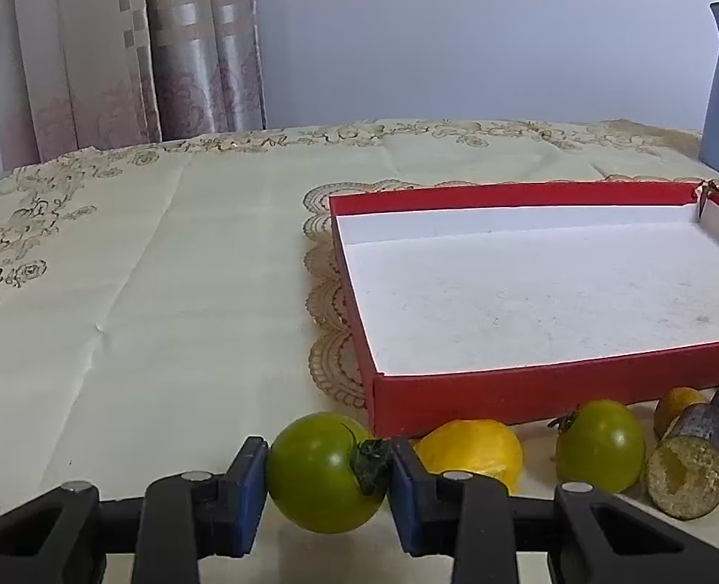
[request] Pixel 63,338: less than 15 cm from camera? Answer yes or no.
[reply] No.
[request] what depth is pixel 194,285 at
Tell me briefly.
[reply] 32.8 cm or so.
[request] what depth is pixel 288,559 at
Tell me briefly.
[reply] Close to 16.8 cm.
